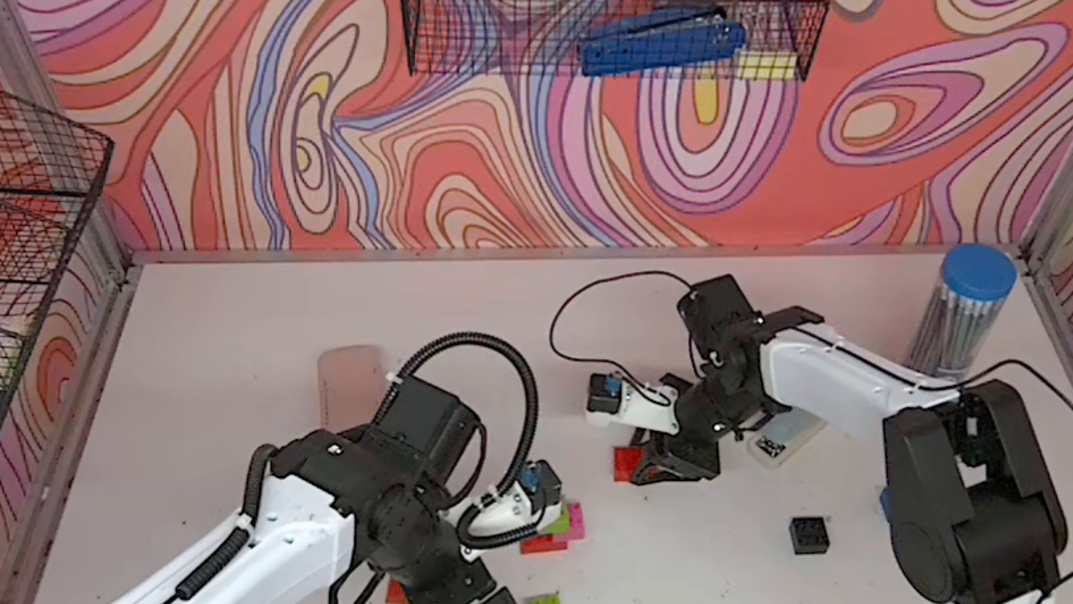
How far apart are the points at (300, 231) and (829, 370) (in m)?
0.747
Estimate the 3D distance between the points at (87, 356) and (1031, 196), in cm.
118.1
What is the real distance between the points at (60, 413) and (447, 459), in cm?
65.8
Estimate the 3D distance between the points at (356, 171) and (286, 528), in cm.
70.4
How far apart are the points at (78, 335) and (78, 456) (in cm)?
20.7
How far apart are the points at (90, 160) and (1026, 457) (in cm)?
79.5
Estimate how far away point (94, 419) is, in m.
1.076
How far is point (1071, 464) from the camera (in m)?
0.630
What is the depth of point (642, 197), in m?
1.205
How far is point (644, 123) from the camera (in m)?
1.128
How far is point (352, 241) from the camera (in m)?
1.251
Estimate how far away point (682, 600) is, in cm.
93.3
